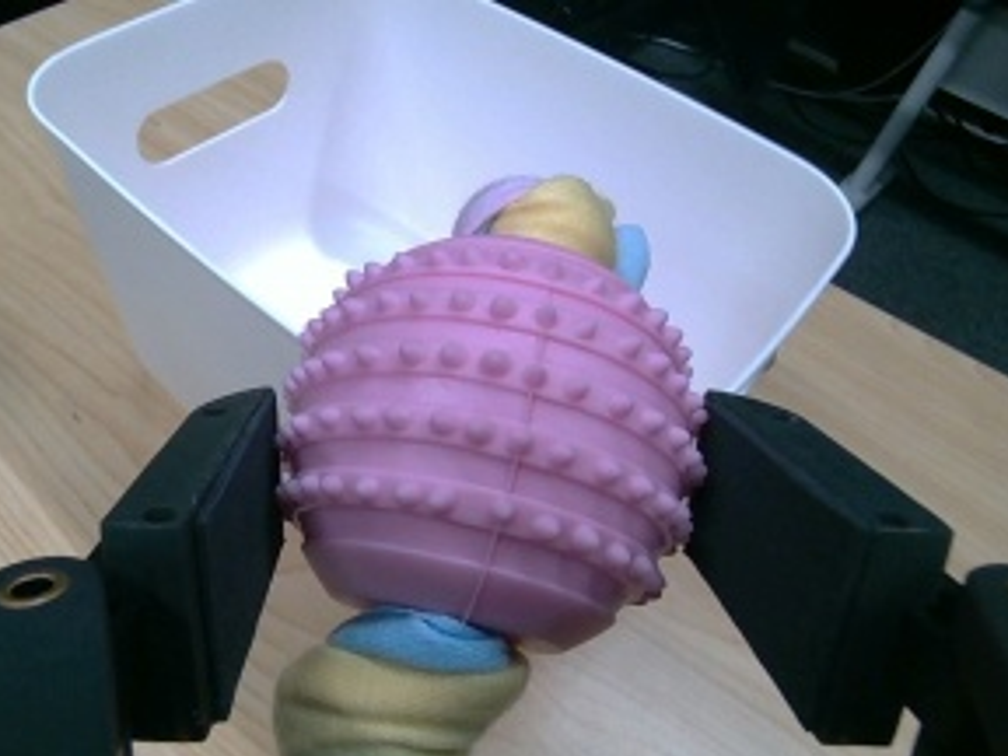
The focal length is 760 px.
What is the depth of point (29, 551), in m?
0.320
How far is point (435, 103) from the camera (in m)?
0.367
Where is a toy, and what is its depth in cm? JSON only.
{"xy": [495, 467], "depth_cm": 7.1}
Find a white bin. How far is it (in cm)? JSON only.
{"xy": [446, 96], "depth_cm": 36.0}
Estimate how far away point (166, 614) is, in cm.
6.9
